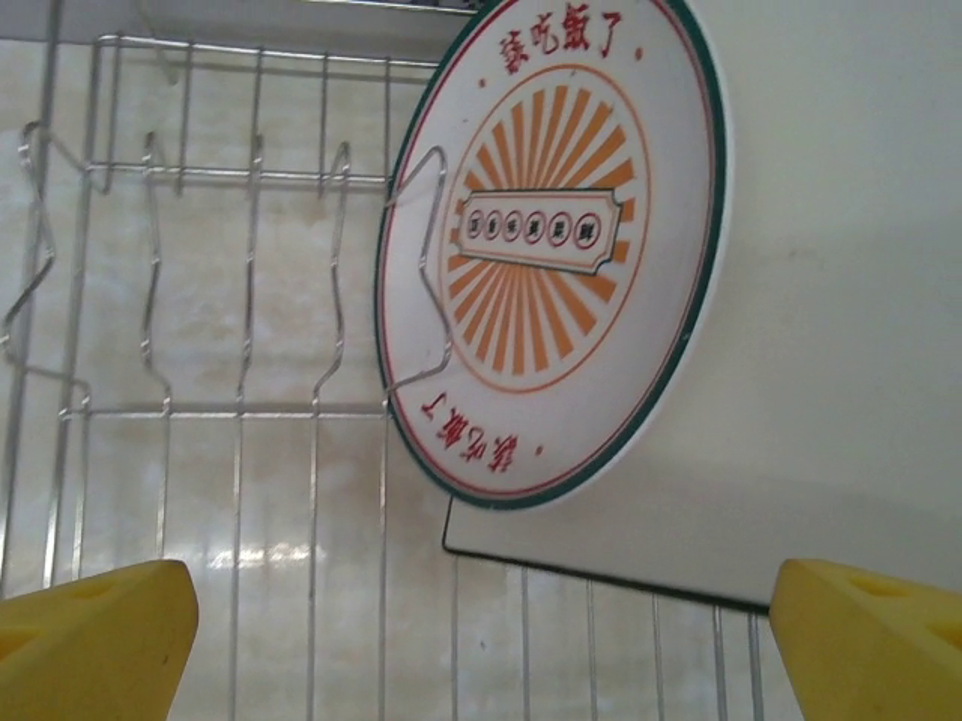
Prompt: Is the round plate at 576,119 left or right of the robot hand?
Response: right

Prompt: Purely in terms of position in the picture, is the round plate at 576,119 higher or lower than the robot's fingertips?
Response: higher

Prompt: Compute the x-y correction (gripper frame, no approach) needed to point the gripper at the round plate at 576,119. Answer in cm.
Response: 3.0 centimeters to the right / 6.2 centimeters up

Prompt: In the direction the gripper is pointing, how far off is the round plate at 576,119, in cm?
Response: about 13.6 centimeters

